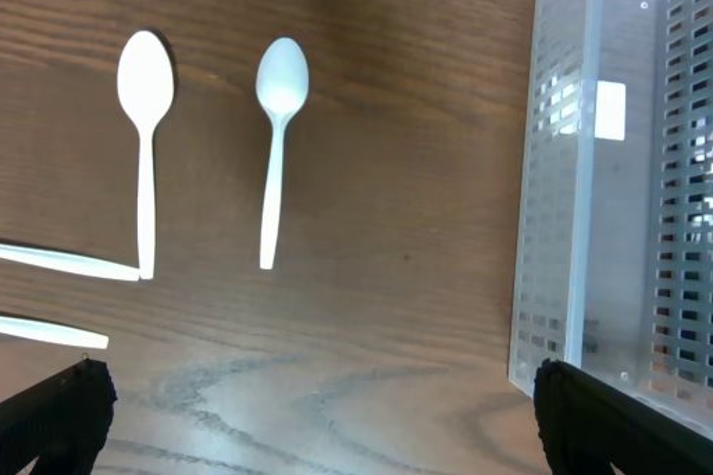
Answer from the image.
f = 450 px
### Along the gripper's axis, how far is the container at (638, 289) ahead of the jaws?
8 in.

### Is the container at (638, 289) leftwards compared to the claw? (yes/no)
No.

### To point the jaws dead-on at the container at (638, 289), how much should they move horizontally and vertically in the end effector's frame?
10 in right, 5 in down.

